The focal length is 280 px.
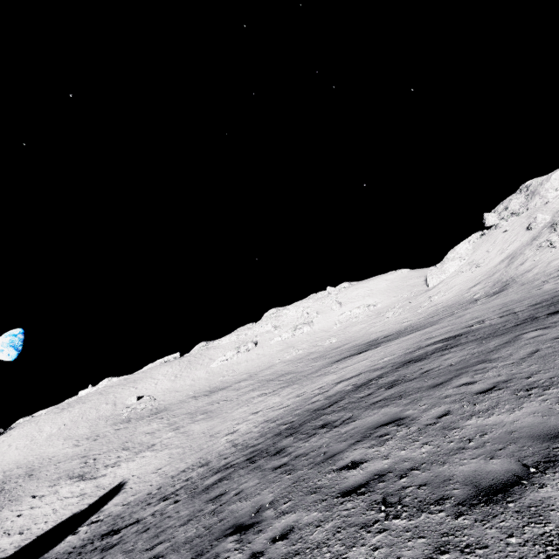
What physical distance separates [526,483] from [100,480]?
3701 cm

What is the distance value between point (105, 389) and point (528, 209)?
101m

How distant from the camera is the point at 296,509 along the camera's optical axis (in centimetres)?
497

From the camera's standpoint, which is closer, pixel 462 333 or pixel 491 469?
pixel 491 469

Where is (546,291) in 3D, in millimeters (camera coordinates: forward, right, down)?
(22172, 21167, 935)

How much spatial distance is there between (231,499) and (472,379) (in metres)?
7.41

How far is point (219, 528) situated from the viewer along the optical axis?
5.98 metres

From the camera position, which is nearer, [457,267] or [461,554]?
[461,554]

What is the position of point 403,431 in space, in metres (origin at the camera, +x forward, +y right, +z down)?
(6.22, 2.77, 3.39)

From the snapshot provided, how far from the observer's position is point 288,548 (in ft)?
13.1

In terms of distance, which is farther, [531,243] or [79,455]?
[531,243]

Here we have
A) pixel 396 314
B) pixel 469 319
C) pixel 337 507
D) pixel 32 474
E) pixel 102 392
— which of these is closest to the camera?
pixel 337 507

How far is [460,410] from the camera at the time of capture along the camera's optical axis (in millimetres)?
6035

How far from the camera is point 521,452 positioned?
12.6 ft

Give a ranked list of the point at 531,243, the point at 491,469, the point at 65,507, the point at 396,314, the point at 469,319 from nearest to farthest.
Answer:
the point at 491,469 < the point at 469,319 < the point at 65,507 < the point at 531,243 < the point at 396,314

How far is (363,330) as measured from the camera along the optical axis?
55156mm

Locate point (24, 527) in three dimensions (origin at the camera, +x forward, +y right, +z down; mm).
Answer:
(23297, -21222, 20712)

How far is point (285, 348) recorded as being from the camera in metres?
65.6

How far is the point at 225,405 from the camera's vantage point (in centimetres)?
3653

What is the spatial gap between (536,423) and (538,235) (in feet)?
172

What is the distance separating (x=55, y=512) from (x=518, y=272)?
57.4m

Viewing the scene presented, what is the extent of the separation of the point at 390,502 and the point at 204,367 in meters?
71.7

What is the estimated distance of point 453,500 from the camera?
345 centimetres
